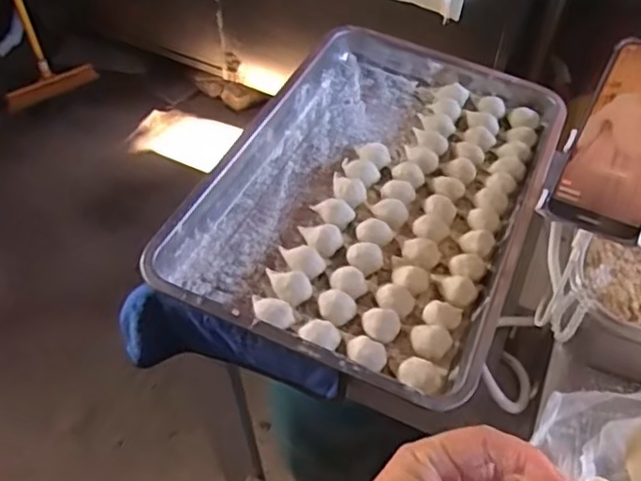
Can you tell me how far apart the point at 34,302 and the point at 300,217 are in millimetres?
1028

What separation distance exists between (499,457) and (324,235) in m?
0.40

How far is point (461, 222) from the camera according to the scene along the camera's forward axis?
73.2 cm

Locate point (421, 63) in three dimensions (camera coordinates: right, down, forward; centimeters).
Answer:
(14.3, -25.1, 88.4)

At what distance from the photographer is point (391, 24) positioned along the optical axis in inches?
61.82

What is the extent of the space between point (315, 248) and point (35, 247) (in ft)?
3.81

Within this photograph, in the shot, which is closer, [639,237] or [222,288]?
[639,237]

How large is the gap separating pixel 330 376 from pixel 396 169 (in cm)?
26.4

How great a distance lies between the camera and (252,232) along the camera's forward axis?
0.71m

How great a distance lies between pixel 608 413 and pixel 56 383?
1.20m

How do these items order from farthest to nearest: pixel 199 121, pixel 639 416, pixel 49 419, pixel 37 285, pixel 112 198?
pixel 199 121, pixel 112 198, pixel 37 285, pixel 49 419, pixel 639 416

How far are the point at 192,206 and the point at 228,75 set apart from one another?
1268 mm

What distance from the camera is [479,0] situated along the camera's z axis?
1.34 meters

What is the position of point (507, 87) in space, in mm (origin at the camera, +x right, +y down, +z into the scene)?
(256, -209, 846)

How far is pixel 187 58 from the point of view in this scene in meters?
2.01

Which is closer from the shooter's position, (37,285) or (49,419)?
(49,419)

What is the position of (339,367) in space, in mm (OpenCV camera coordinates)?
(18, 112, 574)

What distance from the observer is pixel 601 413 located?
0.56m

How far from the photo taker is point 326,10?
1.63m

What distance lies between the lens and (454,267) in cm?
67.5

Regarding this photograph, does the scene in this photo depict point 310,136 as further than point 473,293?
Yes

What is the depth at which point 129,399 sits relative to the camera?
1391mm

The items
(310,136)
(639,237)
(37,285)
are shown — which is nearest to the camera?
(639,237)
